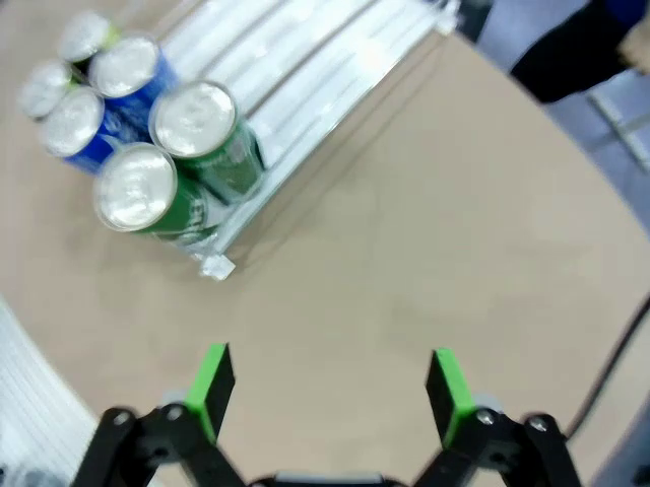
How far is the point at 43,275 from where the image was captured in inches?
12.78

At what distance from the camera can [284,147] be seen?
32.9cm

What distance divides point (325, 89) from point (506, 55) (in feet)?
4.751

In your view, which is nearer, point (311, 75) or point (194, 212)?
point (194, 212)

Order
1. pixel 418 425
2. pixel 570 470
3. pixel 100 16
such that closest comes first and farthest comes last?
pixel 570 470, pixel 100 16, pixel 418 425

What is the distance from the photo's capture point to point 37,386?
0.312 meters

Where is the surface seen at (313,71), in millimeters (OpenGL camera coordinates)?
(-11, 181, -337)

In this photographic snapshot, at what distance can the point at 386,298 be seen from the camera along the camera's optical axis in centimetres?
32.7

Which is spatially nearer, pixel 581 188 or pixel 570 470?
pixel 570 470

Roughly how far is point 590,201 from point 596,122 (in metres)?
1.509

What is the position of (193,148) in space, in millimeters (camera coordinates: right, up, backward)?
(-74, 58, -192)

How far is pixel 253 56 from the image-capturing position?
33.8cm

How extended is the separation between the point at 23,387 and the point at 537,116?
2.234ft

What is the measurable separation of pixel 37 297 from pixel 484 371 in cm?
48.9

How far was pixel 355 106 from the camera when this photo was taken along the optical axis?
0.338 metres

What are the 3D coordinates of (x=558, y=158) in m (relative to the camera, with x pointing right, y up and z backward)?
(0.259, 0.103, -0.339)

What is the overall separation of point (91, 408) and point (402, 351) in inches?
13.22

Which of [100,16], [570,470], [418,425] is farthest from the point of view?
[418,425]

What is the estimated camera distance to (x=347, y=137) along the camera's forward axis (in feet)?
1.101

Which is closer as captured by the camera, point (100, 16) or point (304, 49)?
point (100, 16)

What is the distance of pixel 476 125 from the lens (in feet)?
1.114

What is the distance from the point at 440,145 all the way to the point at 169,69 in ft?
0.831

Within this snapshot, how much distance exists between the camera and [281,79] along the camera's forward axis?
1.103 ft
